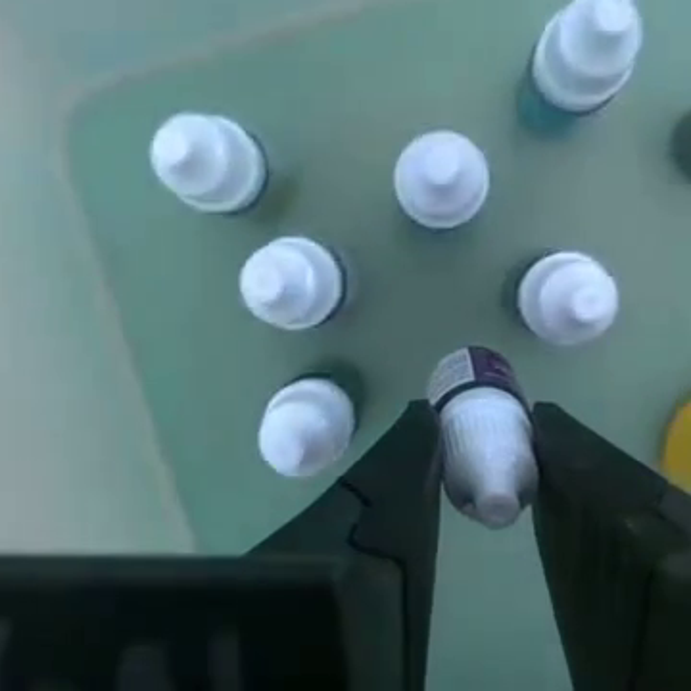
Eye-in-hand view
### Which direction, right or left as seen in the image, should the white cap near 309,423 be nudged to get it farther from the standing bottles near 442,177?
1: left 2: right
1

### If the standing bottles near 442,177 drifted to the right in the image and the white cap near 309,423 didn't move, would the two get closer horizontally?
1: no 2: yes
1

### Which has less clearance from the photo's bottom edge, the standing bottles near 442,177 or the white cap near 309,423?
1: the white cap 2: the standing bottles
1

